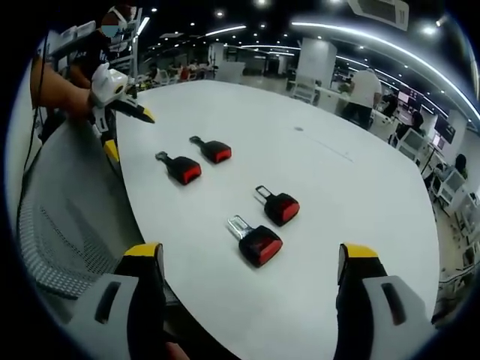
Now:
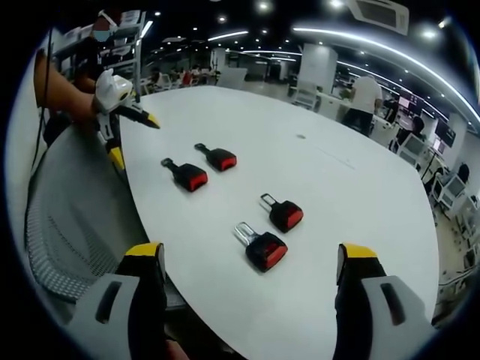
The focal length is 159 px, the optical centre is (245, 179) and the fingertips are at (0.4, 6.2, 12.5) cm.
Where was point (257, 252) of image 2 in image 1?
[250, 246]
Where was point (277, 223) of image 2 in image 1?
[272, 217]
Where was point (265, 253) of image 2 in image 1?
[258, 248]
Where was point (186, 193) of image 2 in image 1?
[179, 186]
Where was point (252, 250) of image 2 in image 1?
[245, 245]
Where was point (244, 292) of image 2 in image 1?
[238, 289]
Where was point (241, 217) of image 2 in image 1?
[235, 209]
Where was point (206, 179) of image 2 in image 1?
[200, 172]
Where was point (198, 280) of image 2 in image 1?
[190, 275]
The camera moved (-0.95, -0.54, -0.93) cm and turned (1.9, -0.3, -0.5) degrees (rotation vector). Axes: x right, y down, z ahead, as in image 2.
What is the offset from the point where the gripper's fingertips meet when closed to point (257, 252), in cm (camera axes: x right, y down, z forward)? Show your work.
Match in image 1: (250, 246)
Lens distortion: small
With the camera's turn undone = (250, 246) rotated by (-1.9, 0.3, 0.5) degrees = (250, 252)
Parallax in x = 250 - 257 = -7 px, too small to triangulate
Estimated depth ~ 21.0 cm
Right of the camera ~ 1.8 cm
Down from the camera ~ 10.4 cm
From the fingertips = (right, down, depth) - fingertips = (1.8, 10.4, 21.0) - (0.4, 6.2, 12.5) = (1.4, 4.2, 8.5) cm
Between the fingers? no
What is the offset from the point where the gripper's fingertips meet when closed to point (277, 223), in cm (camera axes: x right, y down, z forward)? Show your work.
Match in image 1: (272, 217)
Lens distortion: small
With the camera's turn undone = (272, 217) rotated by (-1.9, 0.3, 0.5) degrees = (273, 223)
Parallax in x = 273 - 277 = -4 px, too small to triangulate
Estimated depth ~ 27.0 cm
Right of the camera ~ 5.6 cm
Down from the camera ~ 7.8 cm
From the fingertips = (right, down, depth) - fingertips = (5.6, 7.8, 27.0) - (0.4, 6.2, 12.5) = (5.2, 1.6, 14.5) cm
Between the fingers? no
